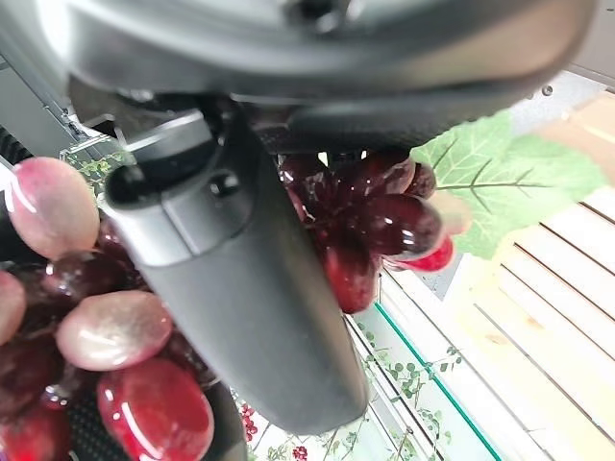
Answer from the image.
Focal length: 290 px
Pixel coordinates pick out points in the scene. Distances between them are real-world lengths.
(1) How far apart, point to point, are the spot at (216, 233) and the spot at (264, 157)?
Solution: 18 mm
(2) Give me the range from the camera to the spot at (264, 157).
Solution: 56 mm
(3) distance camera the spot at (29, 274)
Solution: 82 mm
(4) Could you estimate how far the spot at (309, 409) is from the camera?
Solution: 70 mm
